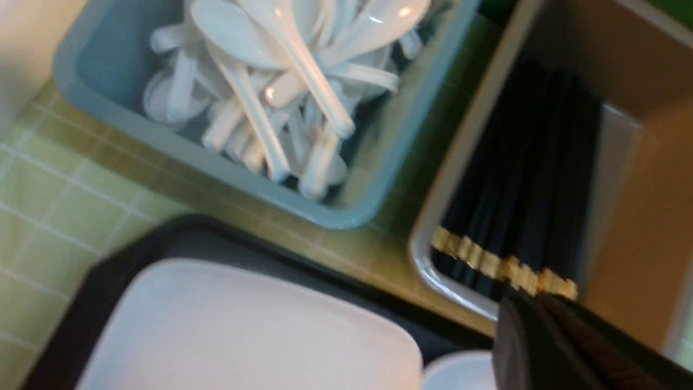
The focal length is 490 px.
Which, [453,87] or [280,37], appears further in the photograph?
[453,87]

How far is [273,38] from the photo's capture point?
323mm

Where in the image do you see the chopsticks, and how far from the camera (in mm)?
(520, 190), 429 mm

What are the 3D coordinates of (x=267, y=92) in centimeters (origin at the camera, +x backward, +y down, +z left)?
(-33.9, -7.7, 6.1)

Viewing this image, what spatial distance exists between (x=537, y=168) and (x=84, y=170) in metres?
0.366

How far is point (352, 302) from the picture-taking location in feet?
1.277

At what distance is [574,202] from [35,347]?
43.5 cm

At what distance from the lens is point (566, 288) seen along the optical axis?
1.365 ft

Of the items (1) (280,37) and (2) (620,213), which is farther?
(2) (620,213)

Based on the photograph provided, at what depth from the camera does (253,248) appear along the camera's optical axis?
38.4 centimetres

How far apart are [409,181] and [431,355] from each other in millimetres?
146

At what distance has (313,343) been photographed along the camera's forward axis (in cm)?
36.6

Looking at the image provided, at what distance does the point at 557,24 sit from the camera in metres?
0.438

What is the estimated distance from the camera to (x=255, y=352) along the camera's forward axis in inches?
14.11

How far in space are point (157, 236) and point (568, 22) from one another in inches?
15.18

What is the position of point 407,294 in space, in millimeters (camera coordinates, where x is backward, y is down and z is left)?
(-402, 74, -43)

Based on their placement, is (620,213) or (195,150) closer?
(195,150)

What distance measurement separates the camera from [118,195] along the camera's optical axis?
37.1 cm
